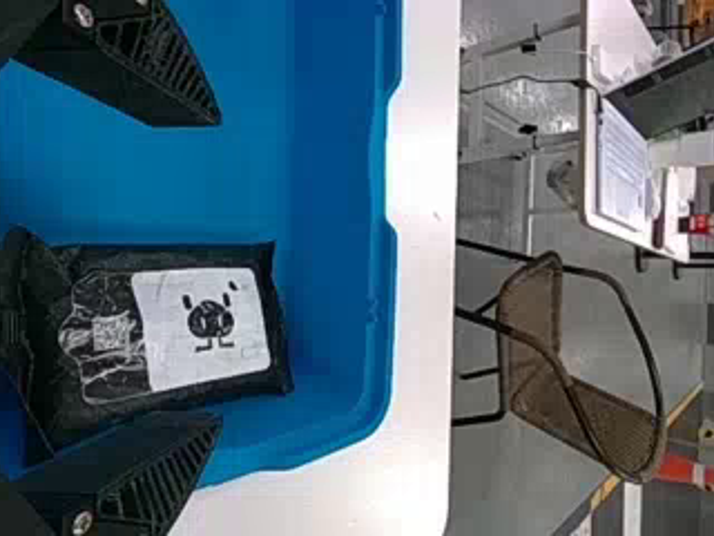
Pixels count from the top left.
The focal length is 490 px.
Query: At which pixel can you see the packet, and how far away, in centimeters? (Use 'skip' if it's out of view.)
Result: column 159, row 336, 23 cm
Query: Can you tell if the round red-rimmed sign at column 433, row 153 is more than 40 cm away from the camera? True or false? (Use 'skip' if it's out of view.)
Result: skip
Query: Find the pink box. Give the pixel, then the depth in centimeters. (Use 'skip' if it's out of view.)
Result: skip
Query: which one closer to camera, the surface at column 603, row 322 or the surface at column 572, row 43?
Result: the surface at column 572, row 43
